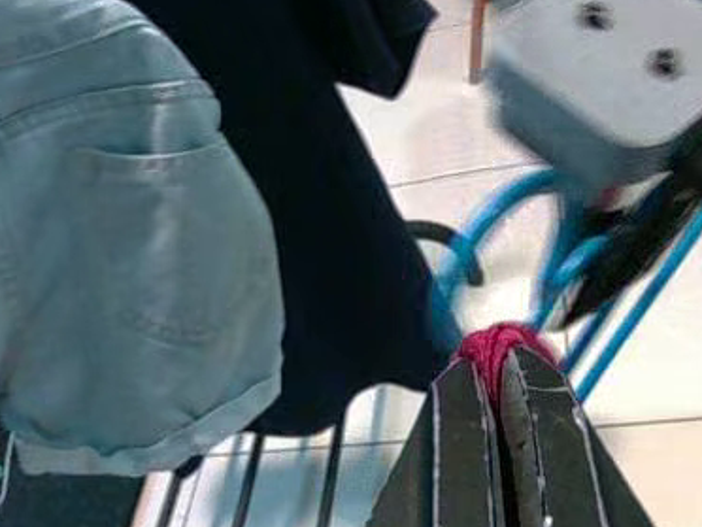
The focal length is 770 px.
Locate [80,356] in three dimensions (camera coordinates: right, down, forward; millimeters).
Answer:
(-163, 56, 483)

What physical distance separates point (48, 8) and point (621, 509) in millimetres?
429

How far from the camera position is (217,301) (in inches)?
20.32

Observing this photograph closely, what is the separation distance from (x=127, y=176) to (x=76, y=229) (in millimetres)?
42

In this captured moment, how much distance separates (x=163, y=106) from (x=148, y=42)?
3.8cm

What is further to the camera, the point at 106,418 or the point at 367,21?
the point at 367,21

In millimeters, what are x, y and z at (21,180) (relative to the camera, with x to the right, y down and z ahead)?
(-177, -45, 438)

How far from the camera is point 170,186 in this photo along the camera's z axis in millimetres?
486

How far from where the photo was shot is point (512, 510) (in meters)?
0.079

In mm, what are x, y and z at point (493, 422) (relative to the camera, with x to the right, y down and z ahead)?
(16, 18, 85)

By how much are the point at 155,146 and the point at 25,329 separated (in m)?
0.129

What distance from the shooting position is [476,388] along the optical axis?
0.089m

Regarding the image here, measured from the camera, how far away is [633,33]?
0.174 meters

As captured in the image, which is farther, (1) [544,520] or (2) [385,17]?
(2) [385,17]

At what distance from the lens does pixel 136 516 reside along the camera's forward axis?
3.814ft

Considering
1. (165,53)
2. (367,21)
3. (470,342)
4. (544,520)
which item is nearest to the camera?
(544,520)

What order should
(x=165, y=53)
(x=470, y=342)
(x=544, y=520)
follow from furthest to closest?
(x=165, y=53) > (x=470, y=342) > (x=544, y=520)

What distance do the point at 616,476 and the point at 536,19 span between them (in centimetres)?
12.8

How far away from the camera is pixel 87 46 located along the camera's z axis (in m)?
0.444

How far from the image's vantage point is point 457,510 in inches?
2.83

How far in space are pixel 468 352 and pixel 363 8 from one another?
0.606m

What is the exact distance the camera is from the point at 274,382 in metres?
0.556
